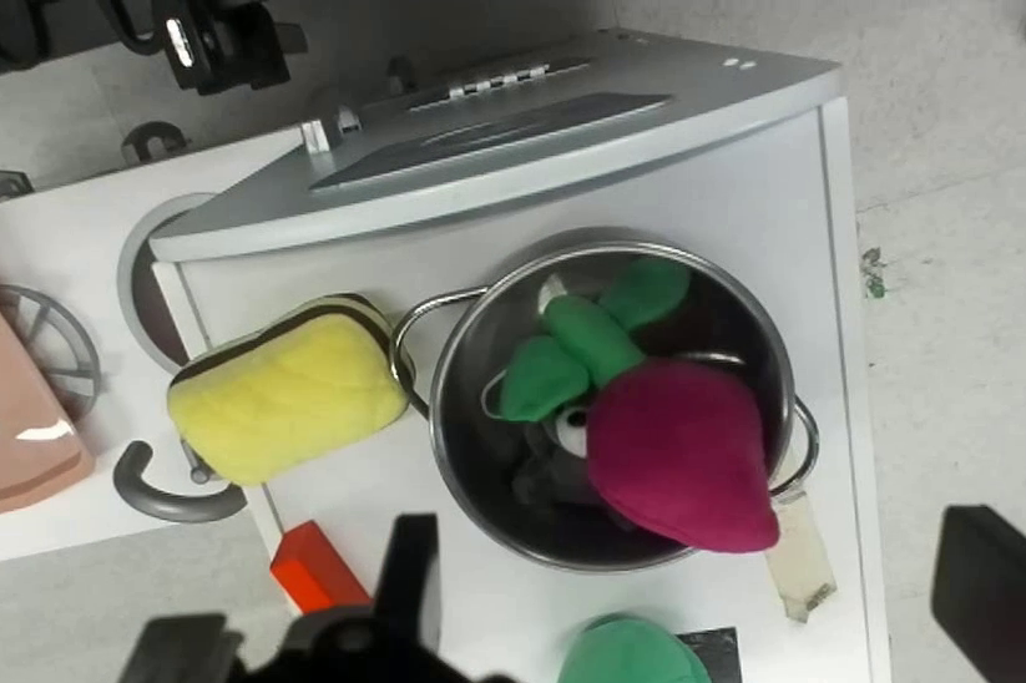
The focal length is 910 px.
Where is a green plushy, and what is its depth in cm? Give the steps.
Location: (547, 378)
Endpoints: (507, 419), (567, 352)
Size in the image = √((567 - 507)² + (419 - 352)²) = 90 px
Real size ≈ 3.2 cm
Depth = focal length × real size / size in the image = 910 × 3.2 / 90 = 32.4 cm
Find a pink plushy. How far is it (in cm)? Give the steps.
Location: (675, 419)
Endpoints: (682, 362), (682, 542)
Size in the image = 542 - 362 = 180 px
Real size ≈ 6.1 cm
Depth = focal length × real size / size in the image = 910 × 6.1 / 180 = 30.8 cm
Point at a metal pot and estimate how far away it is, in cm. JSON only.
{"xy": [581, 540], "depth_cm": 34.0}
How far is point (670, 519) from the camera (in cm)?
29.9
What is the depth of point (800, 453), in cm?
34.2
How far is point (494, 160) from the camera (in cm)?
29.9
